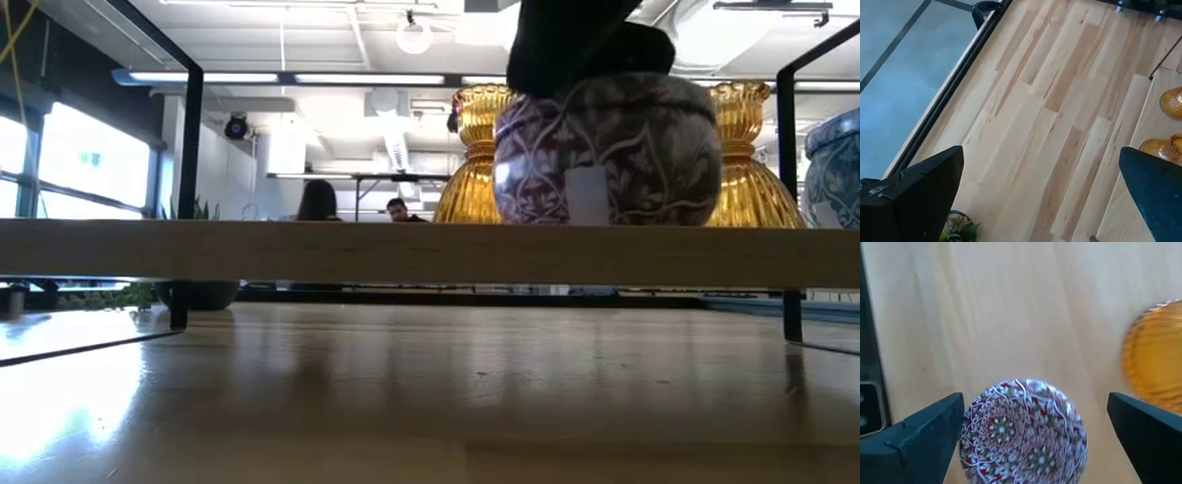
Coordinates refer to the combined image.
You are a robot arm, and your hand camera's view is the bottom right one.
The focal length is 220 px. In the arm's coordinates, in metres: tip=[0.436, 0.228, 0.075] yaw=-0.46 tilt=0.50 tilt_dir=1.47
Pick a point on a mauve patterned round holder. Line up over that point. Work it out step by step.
Mauve patterned round holder: pixel (1024, 432)
Where the gripper would land: (1040, 399)
Gap right in the image: about -0.006 m
Gap up in the image: about -0.015 m
Image right, in the arm's axes = (cos(yaw), sin(yaw)) = (cos(-0.46), sin(-0.46)) = (0.896, -0.444)
Image up, in the arm's axes = (-sin(yaw), cos(yaw)) = (0.444, 0.896)
Move = gap right * image right + gap up * image up = -0.006 * (0.896, -0.444) + (-0.015) * (0.444, 0.896) = (-0.012, -0.011) m
Goal = tip + move = (0.436, 0.228) + (-0.012, -0.011) = (0.424, 0.217) m
Distance to move = sqrt((-0.012)^2 + (-0.011)^2) = 0.016 m
Already lined up (within 0.02 m)? 0.016 < 0.02, so yes
